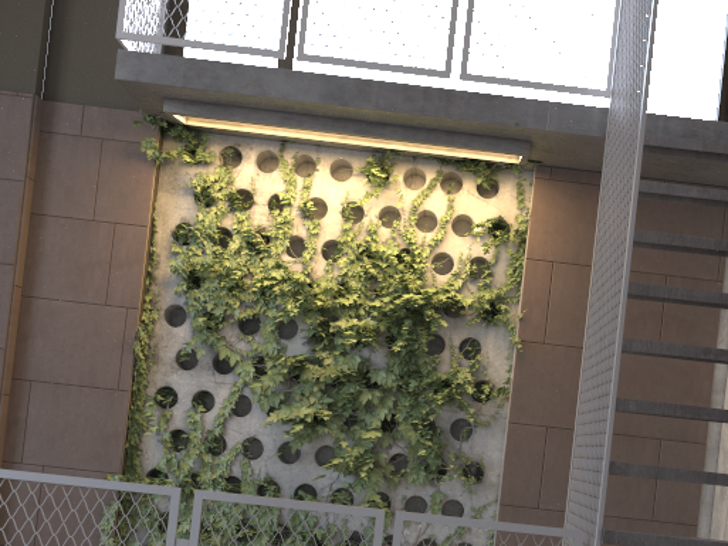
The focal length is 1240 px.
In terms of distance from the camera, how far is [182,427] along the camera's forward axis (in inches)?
306

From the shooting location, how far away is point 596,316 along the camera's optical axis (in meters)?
6.19

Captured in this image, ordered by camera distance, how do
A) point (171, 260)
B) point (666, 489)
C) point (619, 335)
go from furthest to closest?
point (171, 260)
point (666, 489)
point (619, 335)

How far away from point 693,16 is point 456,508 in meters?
3.45

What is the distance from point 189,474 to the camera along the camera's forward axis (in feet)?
25.2

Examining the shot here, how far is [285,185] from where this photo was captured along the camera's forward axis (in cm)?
794

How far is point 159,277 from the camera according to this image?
7.90 m

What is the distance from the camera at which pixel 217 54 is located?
26.6ft

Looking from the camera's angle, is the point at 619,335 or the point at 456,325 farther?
the point at 456,325

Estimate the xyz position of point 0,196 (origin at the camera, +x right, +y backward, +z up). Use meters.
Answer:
(-2.14, -7.77, 0.43)

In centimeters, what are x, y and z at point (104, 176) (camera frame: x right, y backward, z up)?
(-155, -788, 56)

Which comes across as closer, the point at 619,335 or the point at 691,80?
the point at 619,335

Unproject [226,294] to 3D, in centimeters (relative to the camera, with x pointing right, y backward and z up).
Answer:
(-83, -777, -14)

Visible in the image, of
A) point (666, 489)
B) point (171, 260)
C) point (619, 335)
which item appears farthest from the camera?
point (171, 260)

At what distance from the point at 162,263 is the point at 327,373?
1.24 meters

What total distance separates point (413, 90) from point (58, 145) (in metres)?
2.33

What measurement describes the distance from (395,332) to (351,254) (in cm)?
56

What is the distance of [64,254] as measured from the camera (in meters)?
7.82

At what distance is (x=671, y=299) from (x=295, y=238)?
2724 millimetres

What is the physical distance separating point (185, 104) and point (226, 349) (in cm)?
150

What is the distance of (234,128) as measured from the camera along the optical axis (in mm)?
7660

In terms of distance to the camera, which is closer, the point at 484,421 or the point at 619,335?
the point at 619,335

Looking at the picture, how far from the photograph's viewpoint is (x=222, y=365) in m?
8.00
